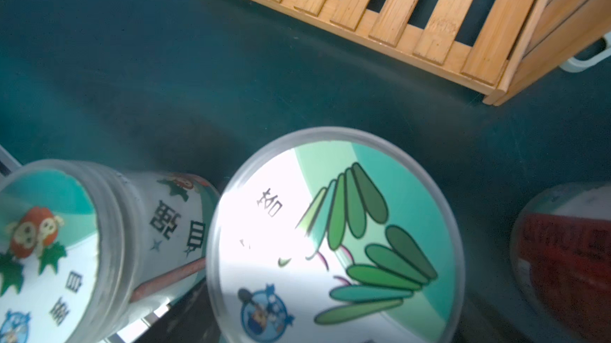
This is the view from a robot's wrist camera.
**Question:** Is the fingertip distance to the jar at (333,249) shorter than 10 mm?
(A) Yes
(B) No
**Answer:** (B) No

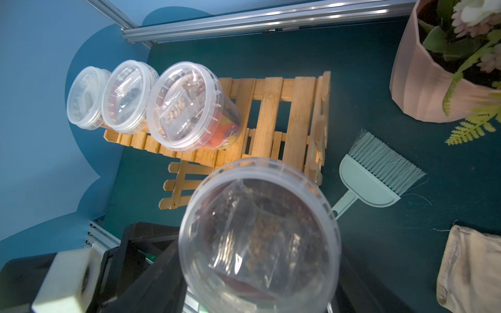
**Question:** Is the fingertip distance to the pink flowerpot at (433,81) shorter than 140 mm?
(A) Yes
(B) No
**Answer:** (B) No

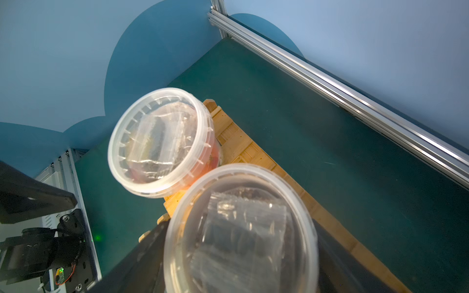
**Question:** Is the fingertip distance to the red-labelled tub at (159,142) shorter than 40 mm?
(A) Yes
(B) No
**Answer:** (B) No

